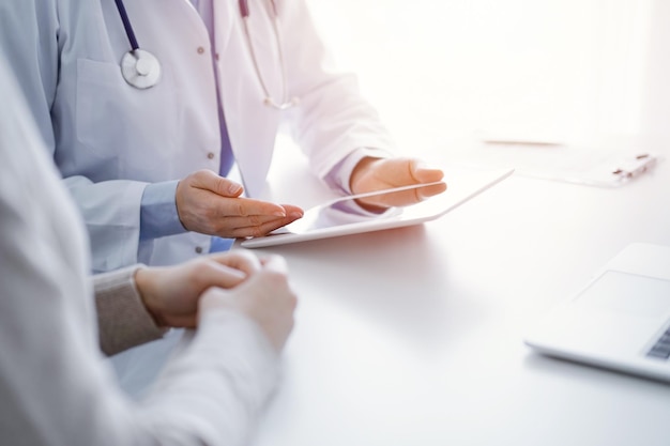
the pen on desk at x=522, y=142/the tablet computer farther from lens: the pen on desk
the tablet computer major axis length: 0.3 m
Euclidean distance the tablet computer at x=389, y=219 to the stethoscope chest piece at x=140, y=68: 0.4 m
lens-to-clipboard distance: 1.4 m
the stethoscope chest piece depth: 1.4 m
